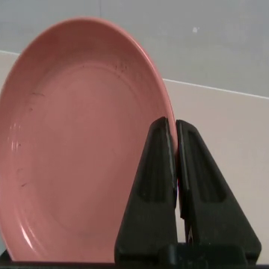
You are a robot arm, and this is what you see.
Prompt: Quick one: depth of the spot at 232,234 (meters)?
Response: approximately 0.07 meters

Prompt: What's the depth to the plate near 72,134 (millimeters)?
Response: approximately 196 millimeters

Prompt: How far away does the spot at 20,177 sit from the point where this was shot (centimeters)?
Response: approximately 22 centimeters

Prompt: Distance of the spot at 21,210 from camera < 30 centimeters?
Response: yes

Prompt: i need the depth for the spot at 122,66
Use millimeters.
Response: approximately 162 millimeters

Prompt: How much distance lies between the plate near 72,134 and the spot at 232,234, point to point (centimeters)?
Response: approximately 15 centimeters

